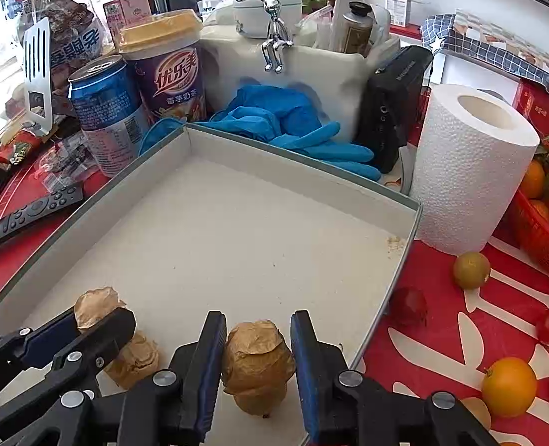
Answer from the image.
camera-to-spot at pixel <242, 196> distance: 239 mm.
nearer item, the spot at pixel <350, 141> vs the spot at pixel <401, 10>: The spot at pixel <350, 141>.
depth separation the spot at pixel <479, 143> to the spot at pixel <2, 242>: 79 mm.
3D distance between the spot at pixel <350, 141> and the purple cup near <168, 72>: 171 mm.
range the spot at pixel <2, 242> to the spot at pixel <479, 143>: 395 mm.
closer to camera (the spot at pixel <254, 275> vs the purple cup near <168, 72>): The spot at pixel <254, 275>.
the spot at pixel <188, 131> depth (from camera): 259 mm.
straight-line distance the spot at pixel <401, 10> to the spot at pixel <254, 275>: 1673 mm.
